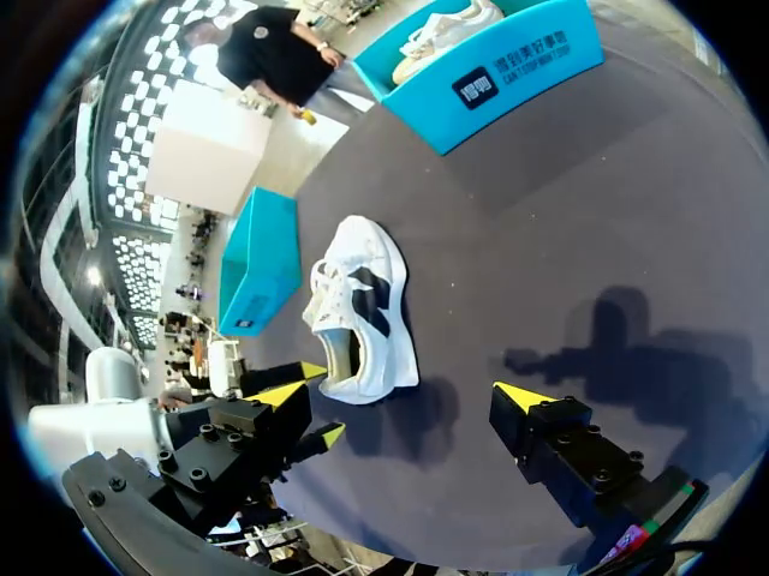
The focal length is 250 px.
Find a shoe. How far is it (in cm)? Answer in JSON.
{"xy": [353, 315], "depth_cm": 29.5}
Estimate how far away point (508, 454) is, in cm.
23.3
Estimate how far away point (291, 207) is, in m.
0.654
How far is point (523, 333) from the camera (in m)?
0.251
